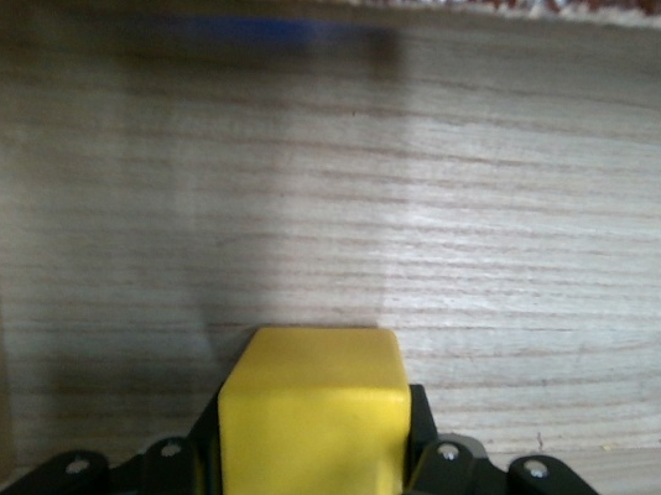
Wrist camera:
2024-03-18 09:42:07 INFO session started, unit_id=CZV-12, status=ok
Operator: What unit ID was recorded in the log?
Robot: The recorded unit ID is CZV-12.
Operator: Where along the depth axis is the small bright yellow cube seen at x=315, y=421, counting from the camera (metres)? Roughly is fine.
Robot: 0.13
Operator: Tell me the distance from the viewpoint to the point seen at x=354, y=223. Measure in metres. Roughly is fine.
Robot: 0.17
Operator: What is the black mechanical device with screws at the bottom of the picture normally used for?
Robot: Gripping and holding objects
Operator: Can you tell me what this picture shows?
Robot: A yellow block sits between the black fingers of a gripper, in front of a pale surface with wood grain.
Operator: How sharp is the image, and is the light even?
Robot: Slightly blurry, with uneven light and shadows
